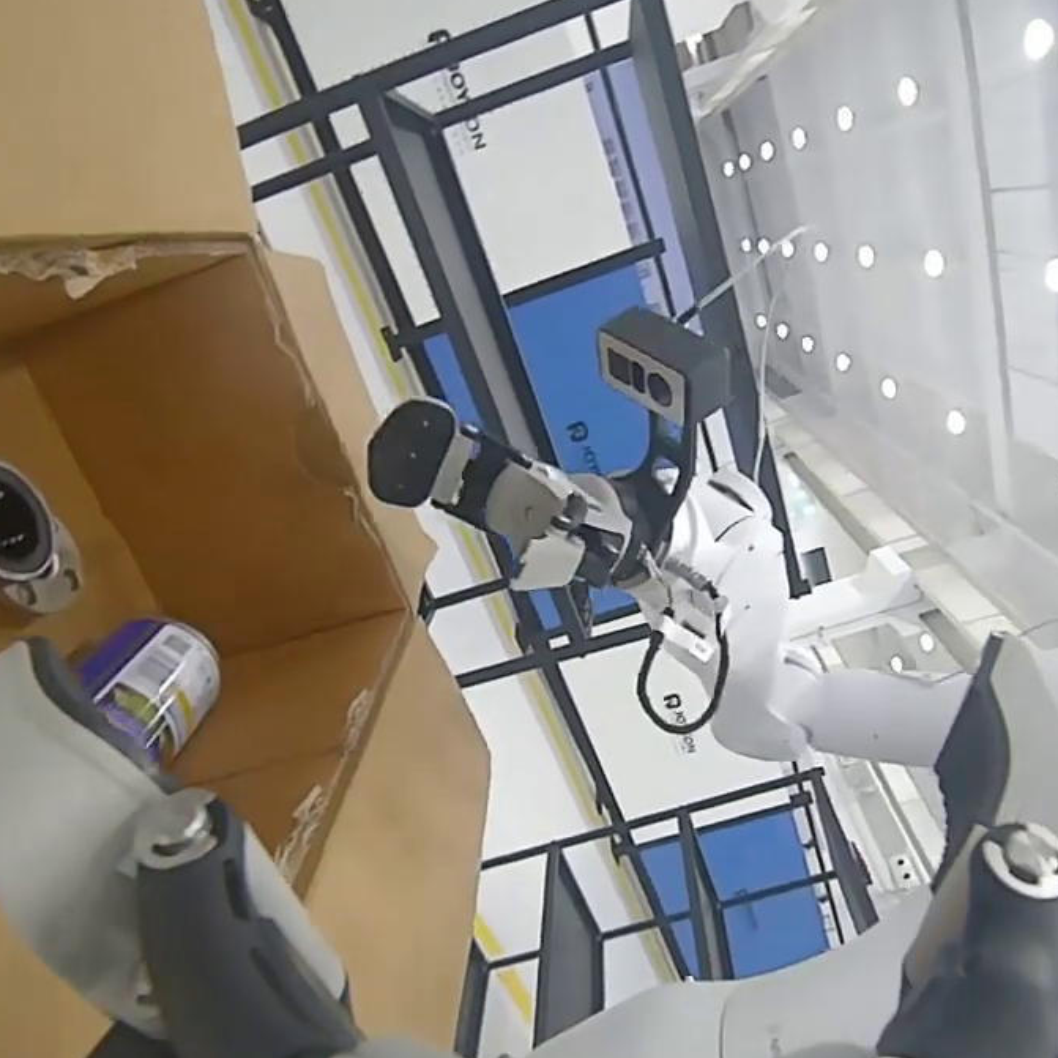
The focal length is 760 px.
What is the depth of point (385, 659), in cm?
42.7
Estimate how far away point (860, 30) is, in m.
5.326
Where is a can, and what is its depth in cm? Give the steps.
Position in the image: (150, 685)
Edges: (110, 636), (199, 725)
Size in pixels = sqrt((199 - 110)**2 + (725 - 636)**2) = 126 px
Real size ~ 6.5 cm
Distance from the camera = focal length * real size / size in pixels = 760 * 6.5 / 126 = 39.2 cm
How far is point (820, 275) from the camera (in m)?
6.572
